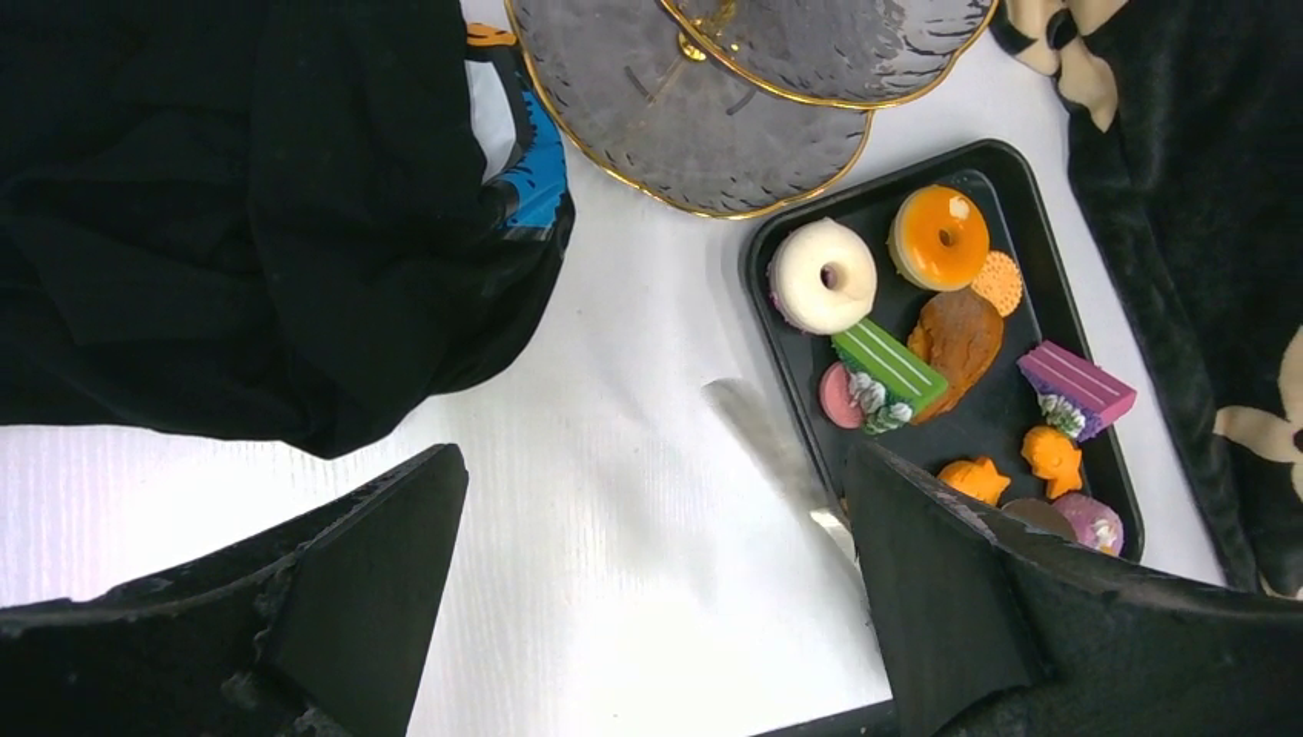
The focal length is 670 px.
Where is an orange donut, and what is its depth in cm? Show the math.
Location: (938, 238)
Endpoints: (917, 285), (962, 194)
Size in the image = sqrt((962 - 917)**2 + (285 - 194)**2) = 102 px
True size ~ 6.8 cm
Depth = focal length * true size / size in the image = 670 * 6.8 / 102 = 44.7 cm
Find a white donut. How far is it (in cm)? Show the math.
Location: (821, 254)
Endpoints: (806, 226), (841, 331)
Size in the image = sqrt((841 - 806)**2 + (331 - 226)**2) = 111 px
True size ~ 6.7 cm
Depth = focal length * true size / size in the image = 670 * 6.7 / 111 = 40.4 cm
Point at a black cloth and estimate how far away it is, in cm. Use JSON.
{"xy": [265, 280], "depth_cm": 28.6}
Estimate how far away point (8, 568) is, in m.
0.295
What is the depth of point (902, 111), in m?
0.459
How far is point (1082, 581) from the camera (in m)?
0.070
